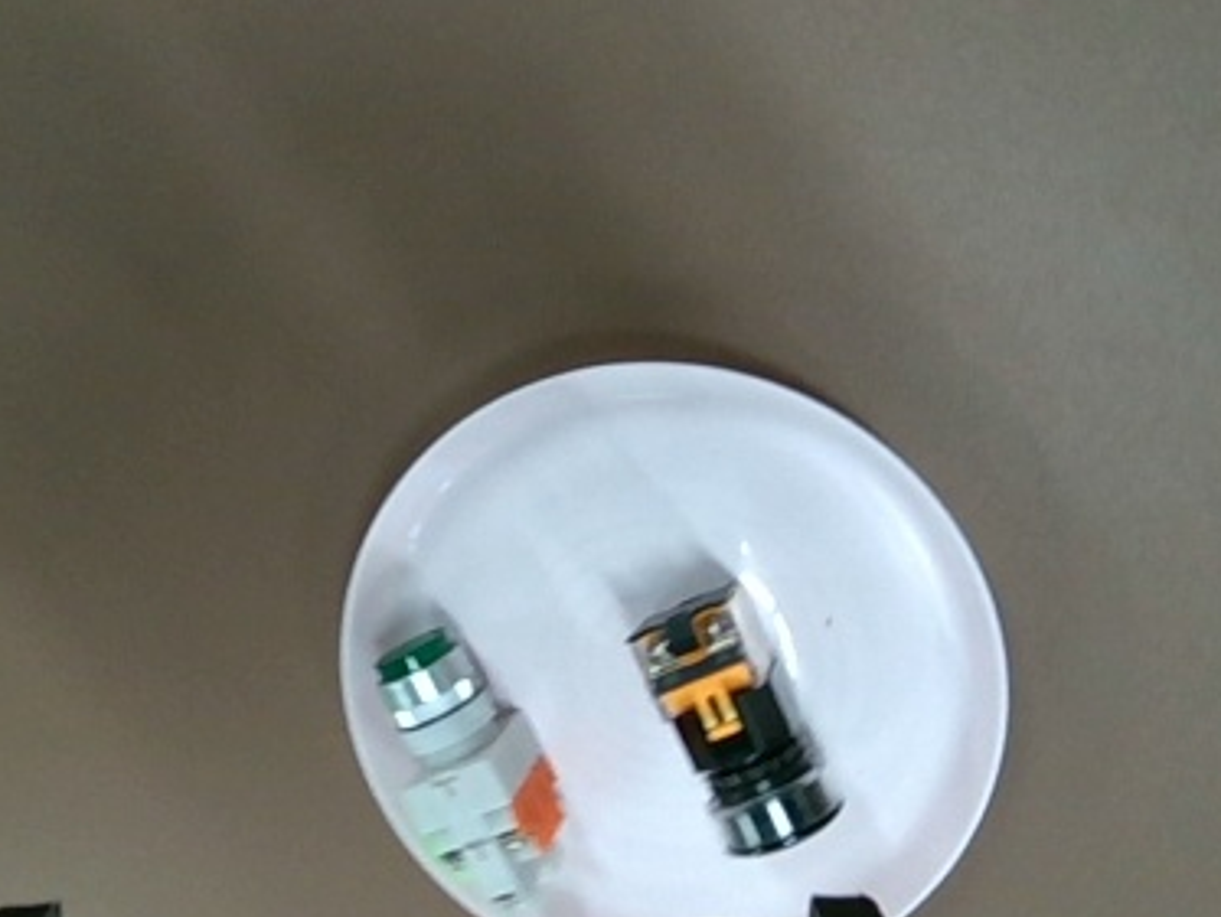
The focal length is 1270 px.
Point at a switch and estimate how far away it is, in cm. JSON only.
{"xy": [726, 719], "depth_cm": 32.7}
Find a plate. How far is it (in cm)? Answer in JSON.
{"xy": [905, 592], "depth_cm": 34.1}
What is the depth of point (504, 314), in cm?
35.7
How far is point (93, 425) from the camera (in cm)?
39.5
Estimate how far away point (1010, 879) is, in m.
0.357
